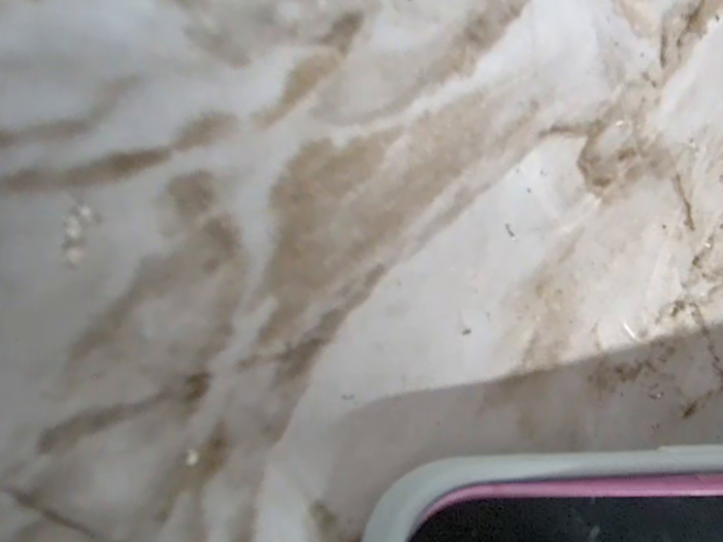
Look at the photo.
The camera sees the spot at 455,264 at a depth of 10.6 cm.
The camera is separated from the spot at 421,536 by 8.9 cm.
Straight-line distance, the spot at 647,529 to the spot at 421,536: 3.3 cm.
